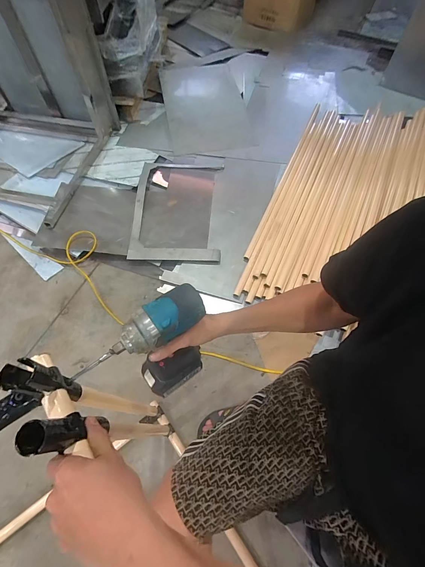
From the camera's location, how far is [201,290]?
112.4 centimetres

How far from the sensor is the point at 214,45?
199.3 centimetres

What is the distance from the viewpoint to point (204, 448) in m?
0.494

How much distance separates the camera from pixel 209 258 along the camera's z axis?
116.9cm

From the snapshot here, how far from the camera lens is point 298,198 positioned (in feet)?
4.465

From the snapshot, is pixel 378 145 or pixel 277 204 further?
pixel 378 145

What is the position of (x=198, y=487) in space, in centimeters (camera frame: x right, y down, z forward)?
(-2.3, 33.7, 45.2)

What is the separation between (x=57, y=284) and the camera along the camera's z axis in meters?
1.139

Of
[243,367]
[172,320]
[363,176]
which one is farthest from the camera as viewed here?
[363,176]

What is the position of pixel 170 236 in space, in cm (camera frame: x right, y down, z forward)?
(-18.8, -21.0, 121.5)

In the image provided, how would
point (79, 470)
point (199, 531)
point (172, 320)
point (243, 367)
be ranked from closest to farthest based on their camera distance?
1. point (79, 470)
2. point (172, 320)
3. point (199, 531)
4. point (243, 367)

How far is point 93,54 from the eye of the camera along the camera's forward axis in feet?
4.136

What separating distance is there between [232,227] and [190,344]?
2.981ft

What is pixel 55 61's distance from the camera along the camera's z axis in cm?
126.5

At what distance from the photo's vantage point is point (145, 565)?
0.721ft

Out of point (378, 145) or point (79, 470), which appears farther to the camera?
point (378, 145)

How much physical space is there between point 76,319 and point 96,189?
663 millimetres

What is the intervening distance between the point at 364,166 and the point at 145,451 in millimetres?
1657

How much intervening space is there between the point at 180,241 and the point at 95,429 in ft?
3.159

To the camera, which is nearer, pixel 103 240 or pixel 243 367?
pixel 243 367

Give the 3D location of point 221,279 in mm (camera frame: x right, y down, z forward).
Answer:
(37, -17, 1159)

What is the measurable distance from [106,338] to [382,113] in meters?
2.018

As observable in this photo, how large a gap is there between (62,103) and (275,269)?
146.0 cm
